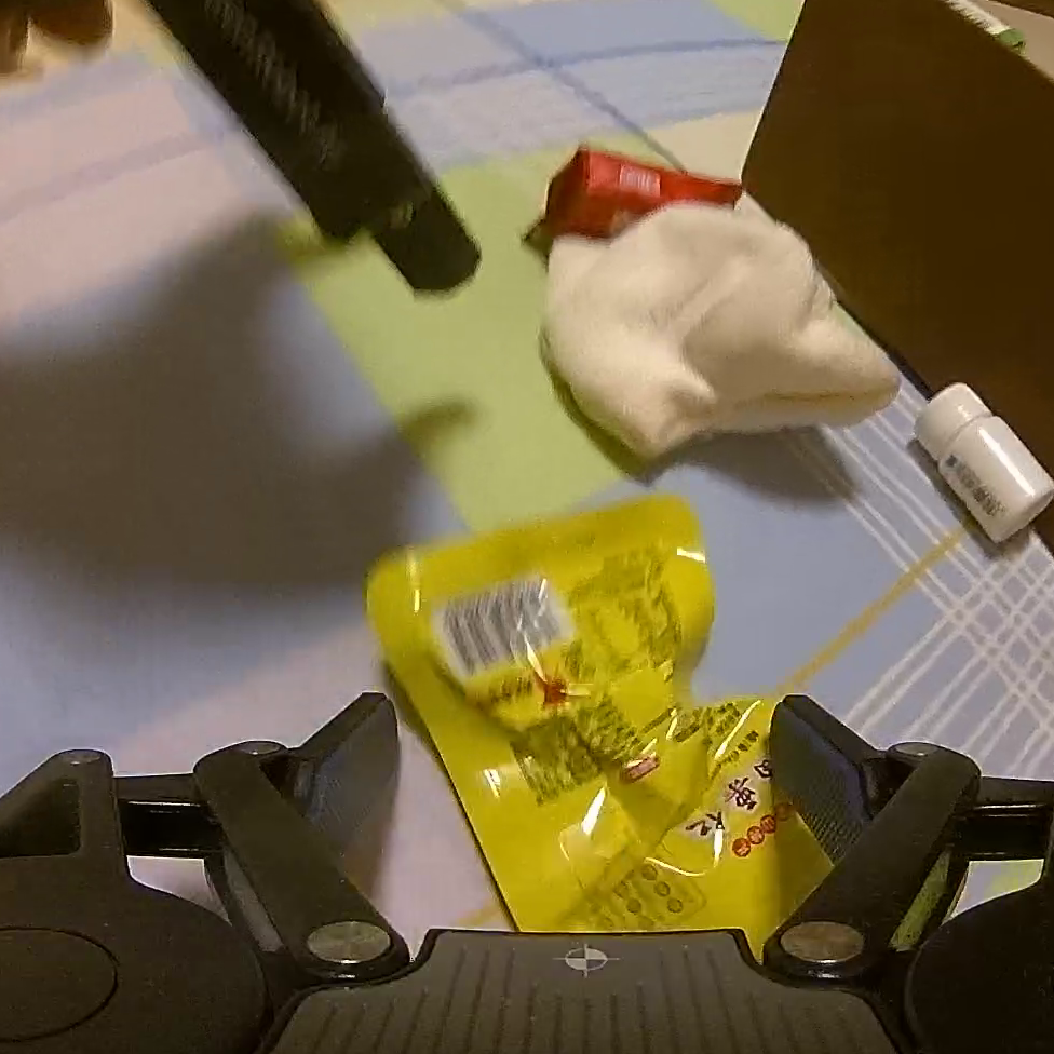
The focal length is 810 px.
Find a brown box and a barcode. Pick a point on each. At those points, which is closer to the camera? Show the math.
Brown box: pixel (985, 200), depth ~ 21.3 cm
Barcode: pixel (492, 629), depth ~ 15.4 cm
Comparison: 15.4 < 21.3
Answer: barcode
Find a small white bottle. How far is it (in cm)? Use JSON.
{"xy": [978, 454], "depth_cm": 22.4}
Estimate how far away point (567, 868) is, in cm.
14.1
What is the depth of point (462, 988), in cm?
5.3
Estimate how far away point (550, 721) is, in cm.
15.1
